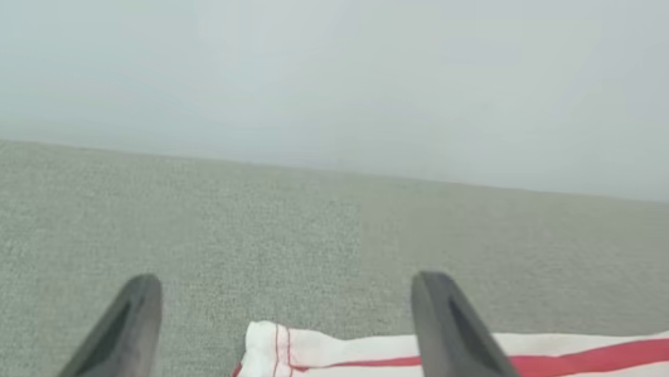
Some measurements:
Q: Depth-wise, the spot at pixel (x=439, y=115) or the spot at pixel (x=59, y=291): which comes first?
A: Checking the spot at pixel (x=439, y=115) against the spot at pixel (x=59, y=291), the one with less depth is the spot at pixel (x=59, y=291).
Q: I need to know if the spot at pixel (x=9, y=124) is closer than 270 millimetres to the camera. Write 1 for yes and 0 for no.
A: 0
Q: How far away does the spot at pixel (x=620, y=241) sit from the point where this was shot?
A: From the viewpoint of this photo, the spot at pixel (x=620, y=241) is 428 millimetres away.
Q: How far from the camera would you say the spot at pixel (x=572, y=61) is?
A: The spot at pixel (x=572, y=61) sits 606 millimetres from the camera.
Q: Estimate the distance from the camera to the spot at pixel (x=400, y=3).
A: Measured from the camera, the spot at pixel (x=400, y=3) is 550 millimetres away.
